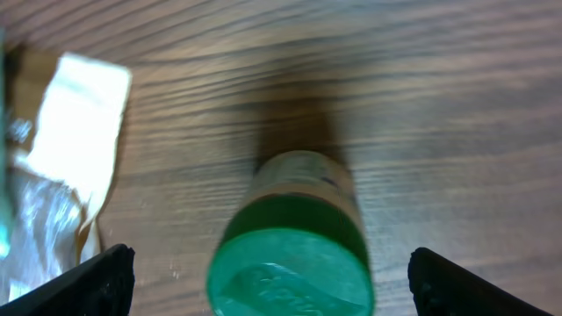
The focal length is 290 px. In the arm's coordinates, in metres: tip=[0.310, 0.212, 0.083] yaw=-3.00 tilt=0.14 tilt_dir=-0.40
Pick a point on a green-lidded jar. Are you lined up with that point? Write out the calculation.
Green-lidded jar: at (290, 267)
Spot straight below the gripper: (278, 257)
Offset right in the image ≈ 0.004 m
Offset up in the image ≈ -0.004 m
Image right, in the arm's axes = (cos(yaw), sin(yaw)) = (cos(-3.00), sin(-3.00)) = (-0.990, -0.141)
Image up, in the arm's axes = (-sin(yaw), cos(yaw)) = (0.141, -0.990)
Move = offset right · image right + offset up · image up = 0.004 · (-0.990, -0.141) + (-0.004) · (0.141, -0.990) = (-0.005, 0.003) m
New position = tip + move = (0.310, 0.212) + (-0.005, 0.003) = (0.305, 0.215) m
Distance to move = √((-0.005)² + 0.003²) = 0.006 m
Lined up (within 0.02 m)? 0.006 < 0.02, so yes
